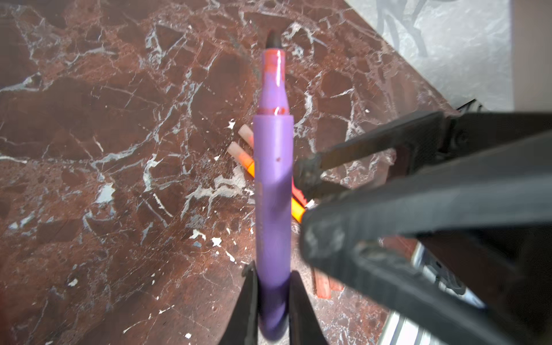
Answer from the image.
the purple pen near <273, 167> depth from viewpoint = 6.9 centimetres
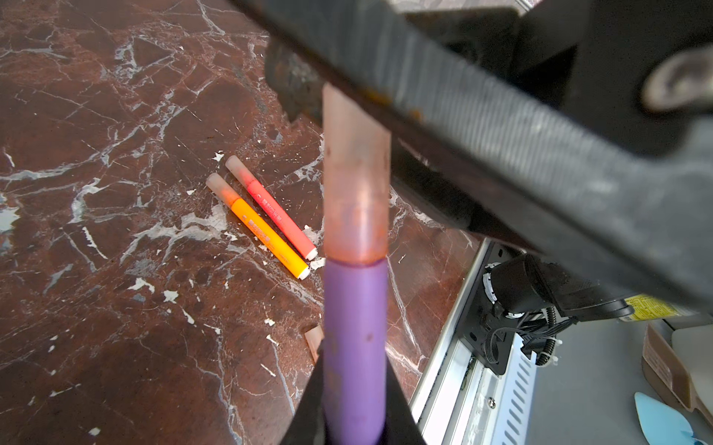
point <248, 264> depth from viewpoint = 24.0 centimetres
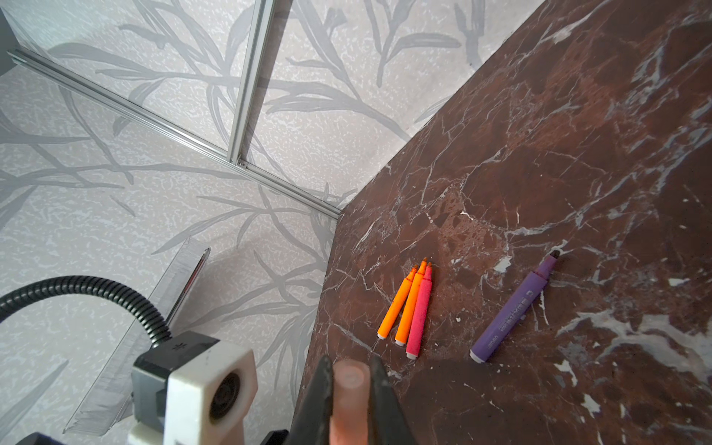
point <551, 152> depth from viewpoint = 27.3 centimetres
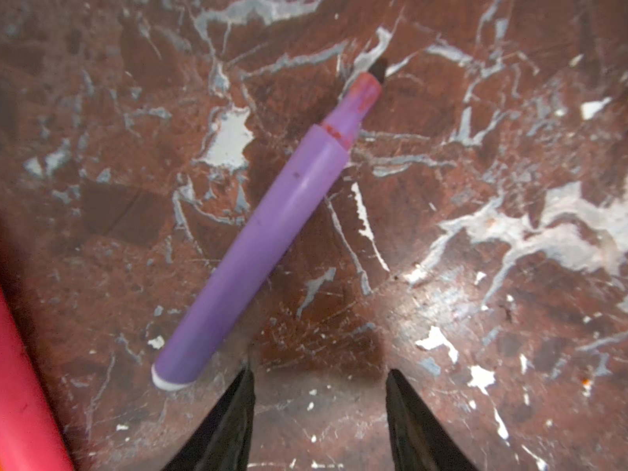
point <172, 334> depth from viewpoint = 10.5 centimetres
